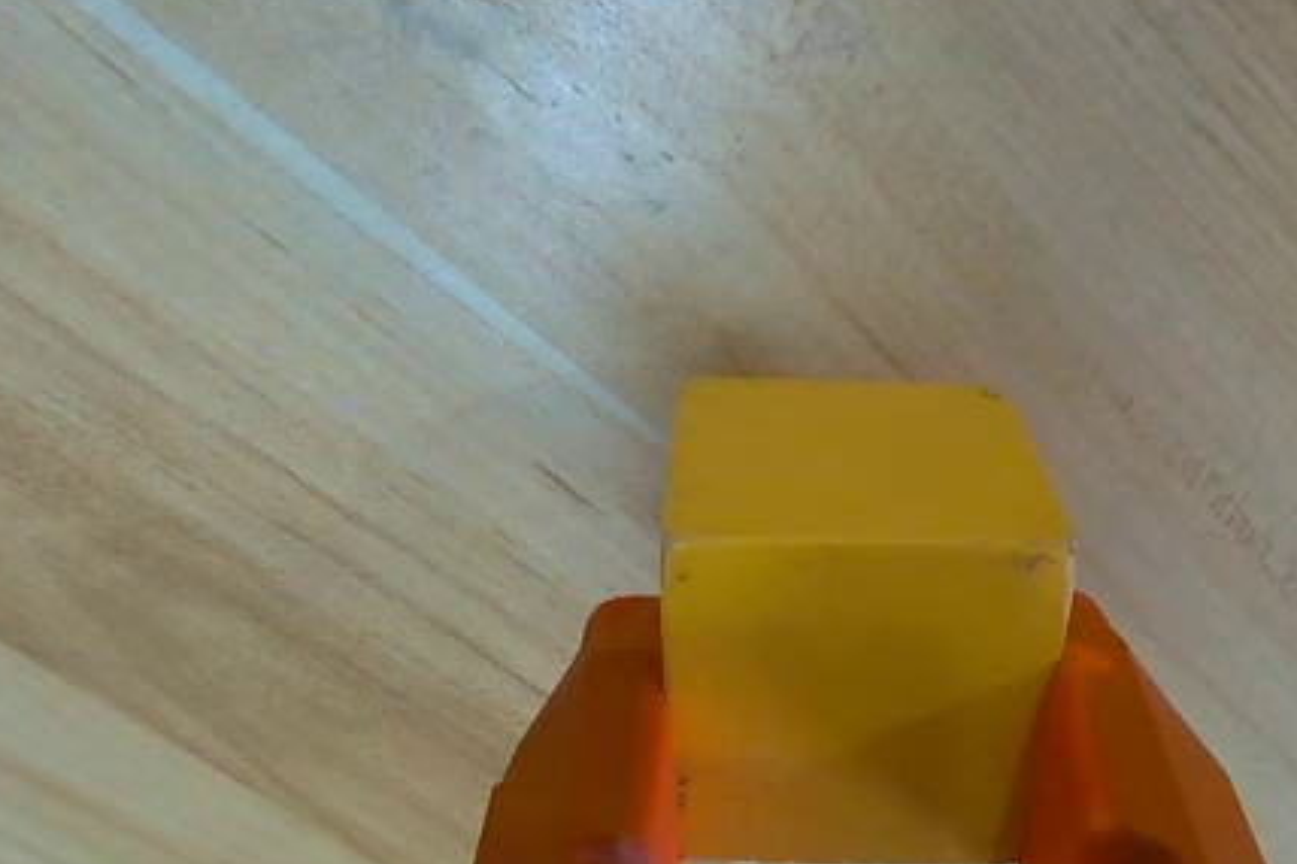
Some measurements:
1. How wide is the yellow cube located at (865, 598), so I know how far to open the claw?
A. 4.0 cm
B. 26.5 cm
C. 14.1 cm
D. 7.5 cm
A. 4.0 cm
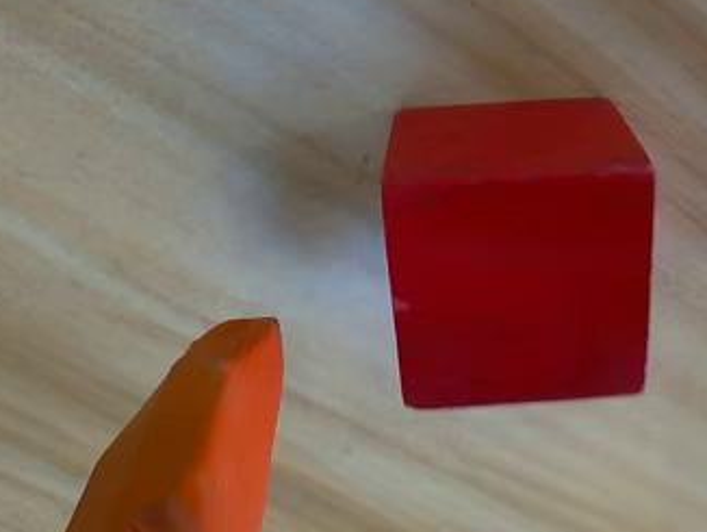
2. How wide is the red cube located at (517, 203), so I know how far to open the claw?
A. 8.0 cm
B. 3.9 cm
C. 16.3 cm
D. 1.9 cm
B. 3.9 cm
